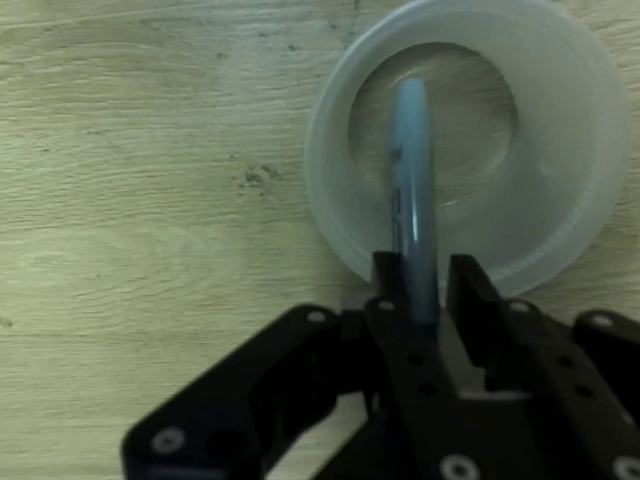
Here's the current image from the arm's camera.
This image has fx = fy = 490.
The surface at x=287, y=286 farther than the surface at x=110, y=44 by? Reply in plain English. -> That's about 4.2cm.
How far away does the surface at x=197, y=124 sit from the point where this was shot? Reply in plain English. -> I'd estimate 25.1cm.
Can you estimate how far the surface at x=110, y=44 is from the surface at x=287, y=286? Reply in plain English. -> approx 15.3cm
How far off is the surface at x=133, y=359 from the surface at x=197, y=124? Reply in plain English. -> approx 15.3cm
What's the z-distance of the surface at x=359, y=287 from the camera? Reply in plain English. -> That's 27.8cm.
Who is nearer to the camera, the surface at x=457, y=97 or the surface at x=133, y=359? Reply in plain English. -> The surface at x=457, y=97 is in front.
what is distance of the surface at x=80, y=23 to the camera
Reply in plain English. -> The surface at x=80, y=23 sits about 23.7cm away.
